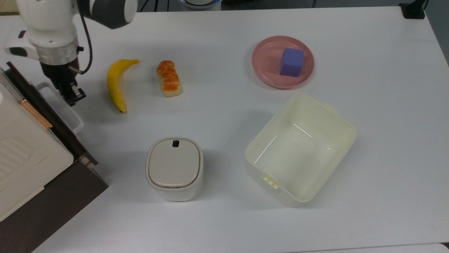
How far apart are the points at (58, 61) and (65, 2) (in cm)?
12.7
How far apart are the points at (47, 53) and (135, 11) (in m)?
0.185
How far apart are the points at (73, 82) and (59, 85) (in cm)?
3.4
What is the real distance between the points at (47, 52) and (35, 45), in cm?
2.2
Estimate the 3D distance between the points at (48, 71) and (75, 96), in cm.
7.7
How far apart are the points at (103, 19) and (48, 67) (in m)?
0.158
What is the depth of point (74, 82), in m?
0.697
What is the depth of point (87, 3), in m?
0.583
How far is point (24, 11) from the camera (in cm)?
52.3
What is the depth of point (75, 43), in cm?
61.7
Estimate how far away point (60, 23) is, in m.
0.553
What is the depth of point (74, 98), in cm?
70.1
